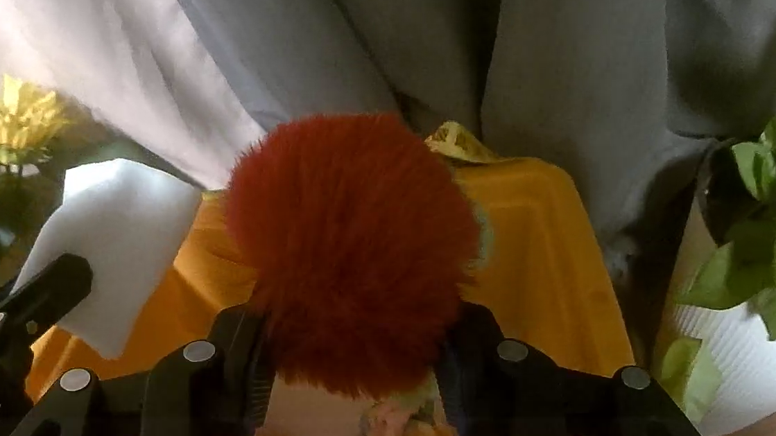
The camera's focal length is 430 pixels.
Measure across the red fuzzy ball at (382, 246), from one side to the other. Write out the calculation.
True size ~ 5.1 cm
Edges: (257, 282), (475, 220)
Size in the image = sqrt((475 - 257)**2 + (282 - 220)**2) = 227 px
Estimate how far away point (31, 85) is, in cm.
27.4
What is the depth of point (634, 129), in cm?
20.3
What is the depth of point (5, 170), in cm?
23.2
